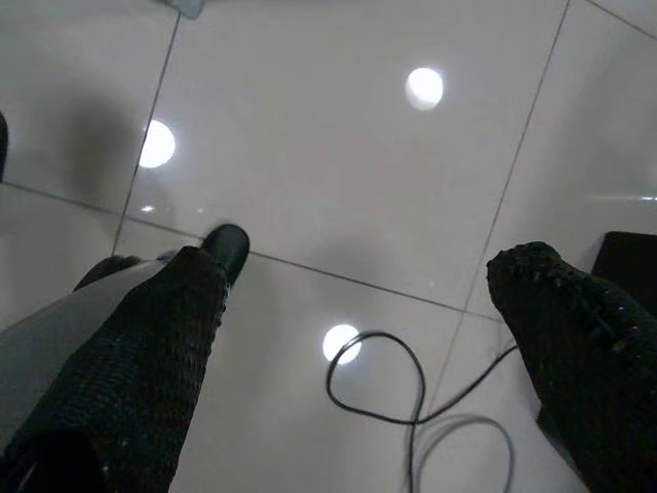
depth at the point at (186, 408)	2.9 inches.
real distance the point at (336, 195) to the point at (546, 89)	16.3 inches.
the point at (462, 405) distance from lens	28.5 inches.
distance from the point at (462, 405) to the point at (557, 15)	26.8 inches.
depth at the point at (546, 89)	27.7 inches.
which farther the point at (126, 48) or the point at (557, 15)	The point at (557, 15).
